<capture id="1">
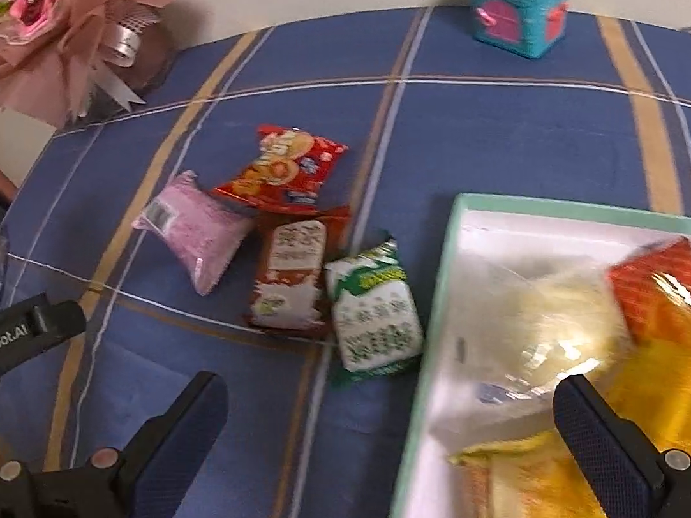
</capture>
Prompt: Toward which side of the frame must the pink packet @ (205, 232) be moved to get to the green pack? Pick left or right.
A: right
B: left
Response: A

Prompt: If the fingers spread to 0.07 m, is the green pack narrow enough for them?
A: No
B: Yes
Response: B

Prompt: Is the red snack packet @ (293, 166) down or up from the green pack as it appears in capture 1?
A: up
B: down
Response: A

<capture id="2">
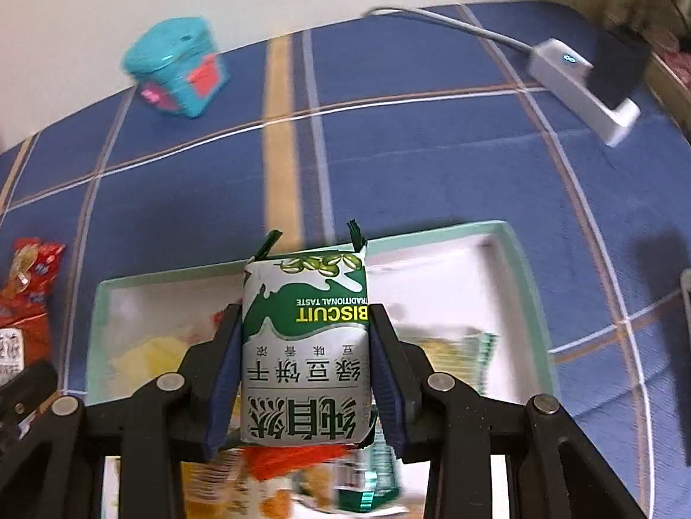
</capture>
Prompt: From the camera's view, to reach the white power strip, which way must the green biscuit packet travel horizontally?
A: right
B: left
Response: A

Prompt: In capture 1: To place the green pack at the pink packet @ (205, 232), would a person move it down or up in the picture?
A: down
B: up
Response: B

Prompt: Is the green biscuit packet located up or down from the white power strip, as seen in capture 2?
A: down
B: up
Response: A

